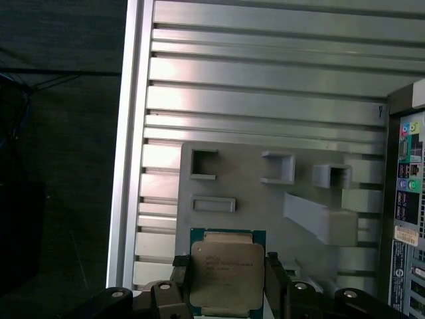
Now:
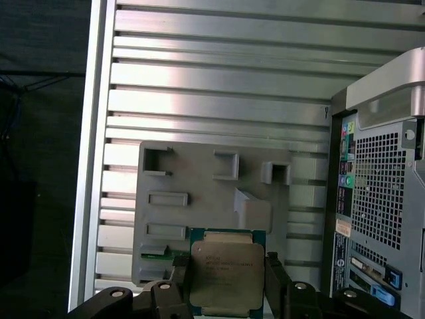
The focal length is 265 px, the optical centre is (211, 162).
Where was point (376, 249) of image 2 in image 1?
out of view
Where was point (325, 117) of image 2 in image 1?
[379, 116]
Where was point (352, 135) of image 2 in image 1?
[416, 135]
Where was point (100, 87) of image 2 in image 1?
[138, 83]
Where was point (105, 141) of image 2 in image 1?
[143, 142]
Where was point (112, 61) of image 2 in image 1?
[151, 55]
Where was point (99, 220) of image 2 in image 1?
[137, 227]
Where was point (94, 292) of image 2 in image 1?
hidden
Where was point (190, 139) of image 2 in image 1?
[234, 139]
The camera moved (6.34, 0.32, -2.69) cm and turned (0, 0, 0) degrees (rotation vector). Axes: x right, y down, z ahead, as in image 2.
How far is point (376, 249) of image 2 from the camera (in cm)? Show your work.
In image 1: out of view, so can't triangulate
Depth ~ 27.3 cm
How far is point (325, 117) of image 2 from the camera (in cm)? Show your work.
In image 1: (379, 116)
Lens distortion: small
Corrected for the turn = (379, 116) rotated by (0, 0, 0) degrees = (379, 116)
Parallax in x = 379 - 325 = 54 px
Pixels from centre = 379 - 211 = 168 px
Depth = (focal length * move right - pixels from centre * move ahead) / parallax = (265 * 6.34 - 168 * (-2.69)) / 54 = (1680.1 - (-451.92)) / 54 = 2132.02 / 54 = 39.5 cm
